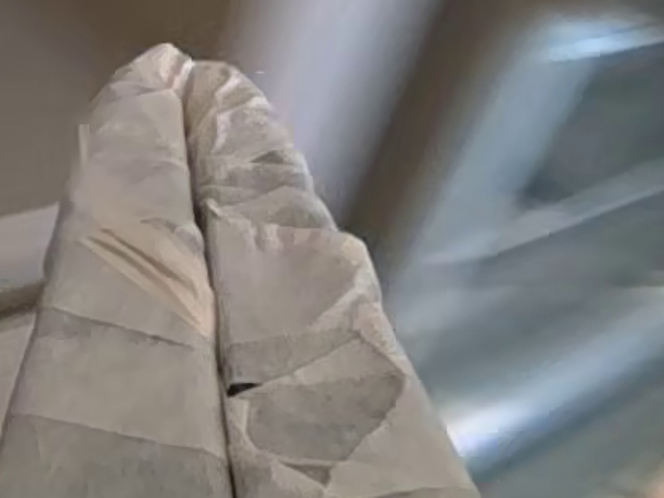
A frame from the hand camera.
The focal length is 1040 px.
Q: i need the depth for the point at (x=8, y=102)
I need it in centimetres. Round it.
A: 32 cm.
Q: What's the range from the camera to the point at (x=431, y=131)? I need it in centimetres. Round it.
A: 40 cm.
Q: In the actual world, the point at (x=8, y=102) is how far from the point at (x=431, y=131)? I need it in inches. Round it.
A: 6 in.
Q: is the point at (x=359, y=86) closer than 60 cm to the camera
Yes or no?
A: Yes.
